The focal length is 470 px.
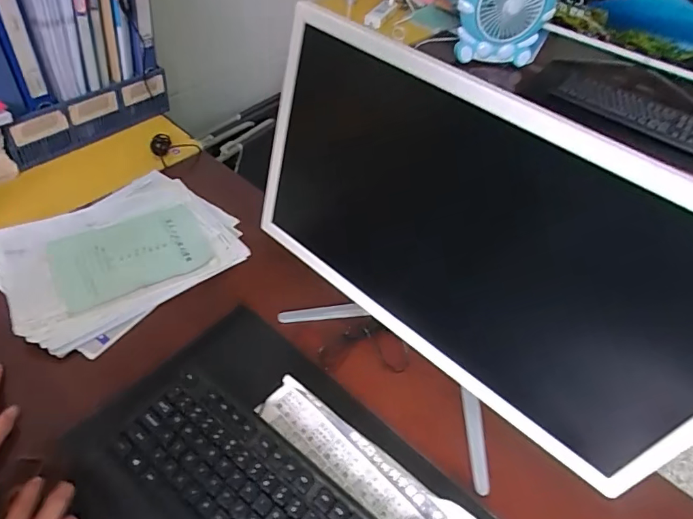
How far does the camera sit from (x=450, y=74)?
39.9 centimetres

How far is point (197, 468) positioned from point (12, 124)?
61.7 centimetres

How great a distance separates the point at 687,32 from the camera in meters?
1.36

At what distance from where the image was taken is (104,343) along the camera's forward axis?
1.993ft

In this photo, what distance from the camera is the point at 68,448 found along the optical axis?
1.672 feet

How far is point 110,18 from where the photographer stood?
2.492 ft

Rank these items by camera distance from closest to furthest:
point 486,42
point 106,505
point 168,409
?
point 106,505
point 168,409
point 486,42

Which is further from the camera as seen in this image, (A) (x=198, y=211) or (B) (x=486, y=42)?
(B) (x=486, y=42)

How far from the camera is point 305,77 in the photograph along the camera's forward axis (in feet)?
1.71

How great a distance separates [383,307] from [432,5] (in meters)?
1.45

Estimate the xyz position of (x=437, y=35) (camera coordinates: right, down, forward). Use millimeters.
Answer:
(299, -743, 1528)

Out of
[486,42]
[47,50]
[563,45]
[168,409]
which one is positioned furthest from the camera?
[563,45]

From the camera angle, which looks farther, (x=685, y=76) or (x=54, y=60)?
(x=685, y=76)

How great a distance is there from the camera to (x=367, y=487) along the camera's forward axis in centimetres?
54.8

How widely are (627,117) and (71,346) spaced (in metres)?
1.38

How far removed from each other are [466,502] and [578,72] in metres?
1.28

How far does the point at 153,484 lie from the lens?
19.50 inches

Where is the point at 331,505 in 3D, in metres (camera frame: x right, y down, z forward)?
(-0.017, 0.259, 0.508)

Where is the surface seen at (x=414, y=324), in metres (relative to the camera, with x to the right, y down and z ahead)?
(0.081, 0.077, 0.573)

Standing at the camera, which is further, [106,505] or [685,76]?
[685,76]

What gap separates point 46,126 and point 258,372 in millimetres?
577

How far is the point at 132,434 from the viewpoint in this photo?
1.710ft

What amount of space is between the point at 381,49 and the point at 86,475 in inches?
20.93
